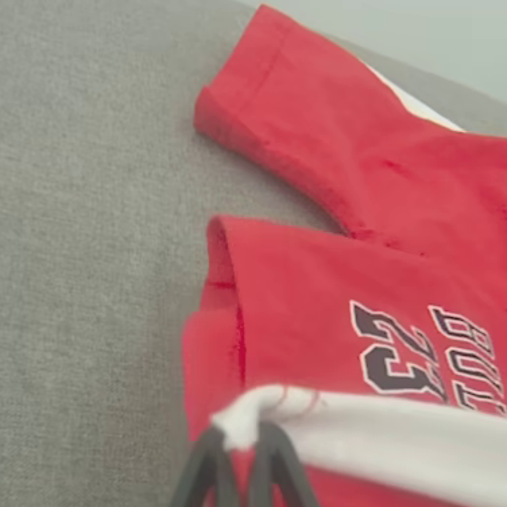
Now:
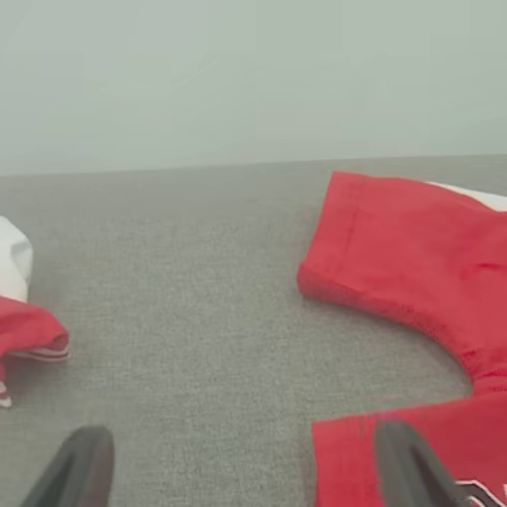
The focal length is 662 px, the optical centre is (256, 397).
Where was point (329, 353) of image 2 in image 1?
[208, 199]
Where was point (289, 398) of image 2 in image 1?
[151, 232]
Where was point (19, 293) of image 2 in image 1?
out of view
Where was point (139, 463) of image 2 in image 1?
out of view
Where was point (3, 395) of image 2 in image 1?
out of view
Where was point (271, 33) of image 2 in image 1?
out of view
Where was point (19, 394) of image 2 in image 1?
out of view
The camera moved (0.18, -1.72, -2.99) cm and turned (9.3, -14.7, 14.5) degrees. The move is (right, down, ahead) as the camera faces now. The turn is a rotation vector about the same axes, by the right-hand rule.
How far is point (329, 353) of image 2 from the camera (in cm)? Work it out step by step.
In image 1: (208, 199)
Lens distortion: small
Corrected for the turn = (208, 199) rotated by (-9.3, 14.7, -14.5) degrees = (343, 307)
Disparity in y = 307 − 353 = -46 px
Pixels from centre = 307 − 397 = -90 px
Depth = (focal length × move down − pixels from centre × move ahead) / disparity = (662 × (-1.72) − (-90) × (-2.99)) / (-46) = (-1138.64 − 269.1) / (-46) = -1407.74 / (-46) = 30.6 cm
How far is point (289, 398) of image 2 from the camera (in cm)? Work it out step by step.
In image 1: (151, 232)
Lens distortion: small
Corrected for the turn = (151, 232) rotated by (-9.3, 14.7, -14.5) degrees = (298, 353)
Disparity in y = 353 − 398 = -45 px
Pixels from centre = 353 − 397 = -44 px
Depth = (focal length × move down − pixels from centre × move ahead) / disparity = (662 × (-1.72) − (-44) × (-2.99)) / (-45) = (-1138.64 − 131.56) / (-45) = -1270.2 / (-45) = 28.2 cm
